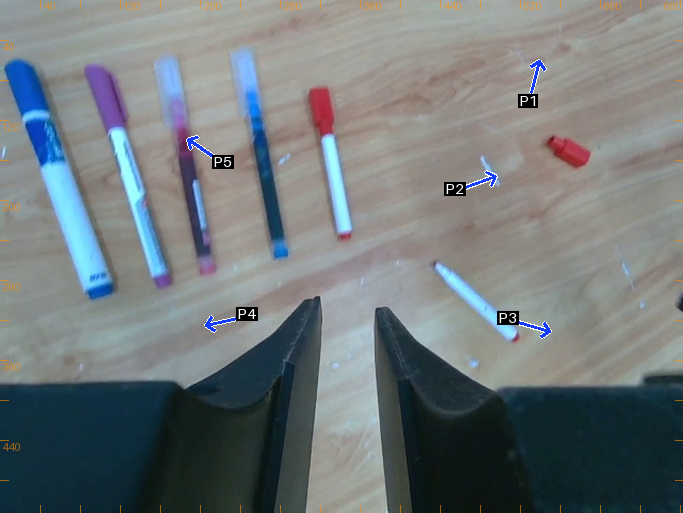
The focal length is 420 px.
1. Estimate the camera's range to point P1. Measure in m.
0.340 metres
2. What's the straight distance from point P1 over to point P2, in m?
0.111 metres
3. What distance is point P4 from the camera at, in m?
0.261 metres
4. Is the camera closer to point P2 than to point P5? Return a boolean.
False
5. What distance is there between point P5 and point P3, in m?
0.292 metres
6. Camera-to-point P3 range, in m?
0.317 metres
